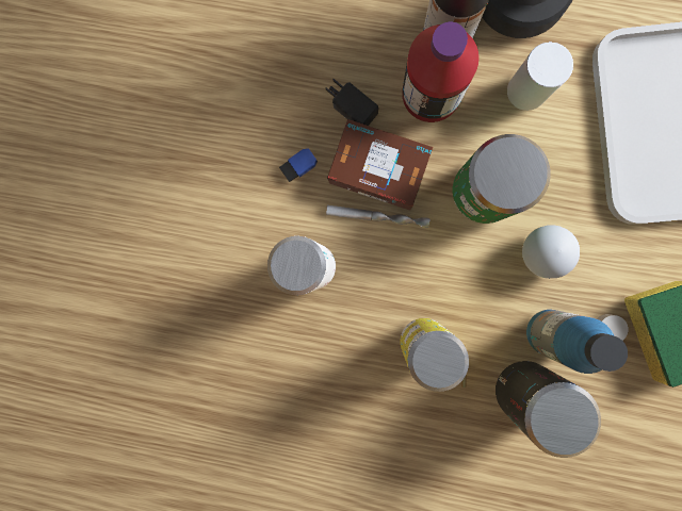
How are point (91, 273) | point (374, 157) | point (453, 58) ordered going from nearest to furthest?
point (453, 58) → point (374, 157) → point (91, 273)

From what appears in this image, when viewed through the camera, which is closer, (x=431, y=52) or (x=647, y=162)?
(x=431, y=52)

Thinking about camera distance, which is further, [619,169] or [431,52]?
[619,169]

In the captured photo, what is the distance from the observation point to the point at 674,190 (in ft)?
1.921

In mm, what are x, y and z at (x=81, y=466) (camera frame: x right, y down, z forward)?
(-299, 243, 617)

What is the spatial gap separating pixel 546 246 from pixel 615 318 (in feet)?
0.390

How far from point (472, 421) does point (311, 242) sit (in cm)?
28.5

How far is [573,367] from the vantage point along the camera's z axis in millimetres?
486

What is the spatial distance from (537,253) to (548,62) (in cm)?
18.9

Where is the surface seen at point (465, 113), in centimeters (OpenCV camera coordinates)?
(14.0, -16.0, 60.4)

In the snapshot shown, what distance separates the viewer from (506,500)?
589mm

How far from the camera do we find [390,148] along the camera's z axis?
571mm

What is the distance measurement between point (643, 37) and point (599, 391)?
39.2 cm

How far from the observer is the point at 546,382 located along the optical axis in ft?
1.587

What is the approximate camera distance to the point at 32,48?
0.635 meters

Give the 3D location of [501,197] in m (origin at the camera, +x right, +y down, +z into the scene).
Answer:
(0.147, -0.053, 0.490)

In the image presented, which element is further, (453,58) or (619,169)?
(619,169)

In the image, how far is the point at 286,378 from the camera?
1.991 ft

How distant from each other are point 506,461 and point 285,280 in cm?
33.0

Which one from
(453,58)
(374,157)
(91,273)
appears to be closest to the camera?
(453,58)

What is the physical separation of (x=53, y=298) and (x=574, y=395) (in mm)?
566

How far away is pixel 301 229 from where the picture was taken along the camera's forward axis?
0.611m

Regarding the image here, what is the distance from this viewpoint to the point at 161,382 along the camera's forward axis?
24.21 inches
